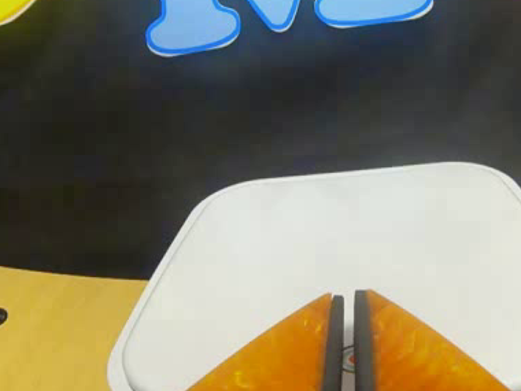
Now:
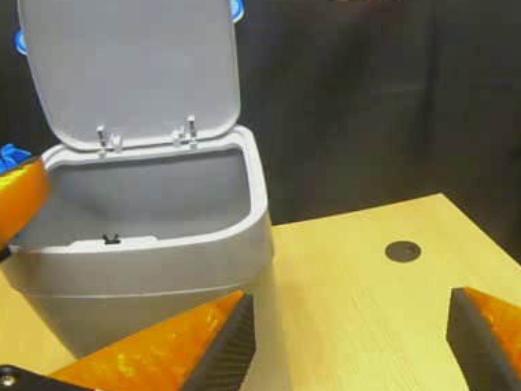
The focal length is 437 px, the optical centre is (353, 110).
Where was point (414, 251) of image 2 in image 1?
out of view
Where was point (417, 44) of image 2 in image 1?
out of view
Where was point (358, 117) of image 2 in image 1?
out of view
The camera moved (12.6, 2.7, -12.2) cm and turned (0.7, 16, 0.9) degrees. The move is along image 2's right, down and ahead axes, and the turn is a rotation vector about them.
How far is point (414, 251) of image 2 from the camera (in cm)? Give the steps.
Same point in image 1: out of view, so can't triangulate
Depth ≈ 66.6 cm
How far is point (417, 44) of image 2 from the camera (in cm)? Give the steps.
Same point in image 1: out of view, so can't triangulate
Depth ≈ 78.7 cm
